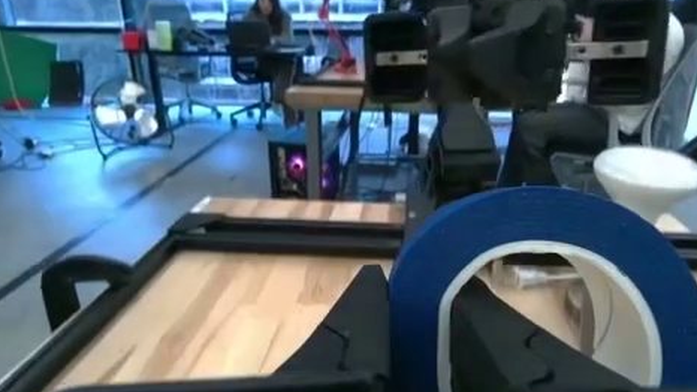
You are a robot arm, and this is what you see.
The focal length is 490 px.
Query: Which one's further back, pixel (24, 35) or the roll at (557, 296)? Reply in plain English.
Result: It would be pixel (24, 35).
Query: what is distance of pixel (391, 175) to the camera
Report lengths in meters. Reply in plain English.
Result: Roughly 2.868 m from the viewpoint.
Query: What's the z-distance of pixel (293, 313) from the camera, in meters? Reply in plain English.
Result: It's 0.516 m away.
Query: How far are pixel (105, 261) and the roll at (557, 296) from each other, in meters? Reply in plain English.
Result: Straight line: 0.503 m.
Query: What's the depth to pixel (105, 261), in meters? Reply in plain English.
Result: Pixel (105, 261) sits about 0.545 m away.
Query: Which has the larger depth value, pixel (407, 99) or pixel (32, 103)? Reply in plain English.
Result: Pixel (32, 103) is the farther one.
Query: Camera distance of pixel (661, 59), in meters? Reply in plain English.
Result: The camera is 0.262 m from pixel (661, 59).
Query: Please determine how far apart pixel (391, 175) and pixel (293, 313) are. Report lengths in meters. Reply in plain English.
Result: Somewhere around 2.386 m.
